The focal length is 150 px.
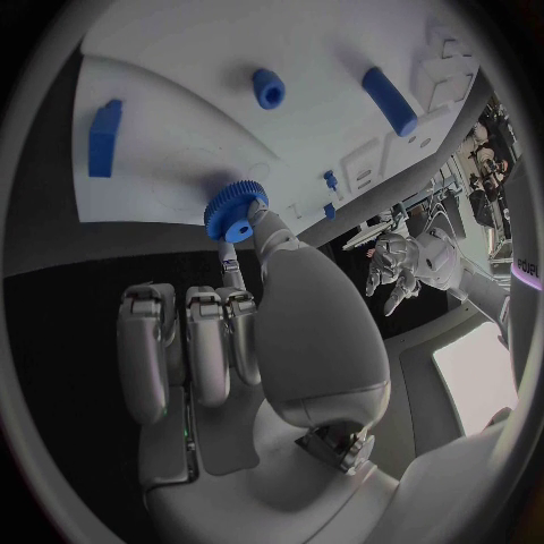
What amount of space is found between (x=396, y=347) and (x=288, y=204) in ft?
9.983

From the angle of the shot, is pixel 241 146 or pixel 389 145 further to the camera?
pixel 389 145

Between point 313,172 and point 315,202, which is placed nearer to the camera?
point 313,172

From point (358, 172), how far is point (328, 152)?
75 millimetres

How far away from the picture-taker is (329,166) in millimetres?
154

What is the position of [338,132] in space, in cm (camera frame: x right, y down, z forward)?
(6.2, -9.8, 10.4)

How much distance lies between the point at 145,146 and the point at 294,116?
94mm

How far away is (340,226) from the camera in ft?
1.579

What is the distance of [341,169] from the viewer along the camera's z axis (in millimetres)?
168

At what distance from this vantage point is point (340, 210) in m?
0.333

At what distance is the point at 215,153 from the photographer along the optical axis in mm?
94

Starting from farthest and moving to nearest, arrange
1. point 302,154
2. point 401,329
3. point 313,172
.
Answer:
point 401,329
point 313,172
point 302,154

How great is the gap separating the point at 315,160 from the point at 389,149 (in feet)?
0.359

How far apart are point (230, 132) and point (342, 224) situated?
485mm

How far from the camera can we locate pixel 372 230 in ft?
4.135

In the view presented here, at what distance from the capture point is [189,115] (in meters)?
0.061

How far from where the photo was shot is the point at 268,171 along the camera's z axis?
134mm

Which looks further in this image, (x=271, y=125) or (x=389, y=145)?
(x=389, y=145)

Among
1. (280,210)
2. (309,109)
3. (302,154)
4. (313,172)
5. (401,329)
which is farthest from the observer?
(401,329)

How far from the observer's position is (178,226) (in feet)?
0.500

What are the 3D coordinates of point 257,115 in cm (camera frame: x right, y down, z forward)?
(-0.6, -7.3, 7.1)

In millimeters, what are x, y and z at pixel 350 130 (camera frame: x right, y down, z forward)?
(77, -104, 106)

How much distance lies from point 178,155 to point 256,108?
5.6 centimetres
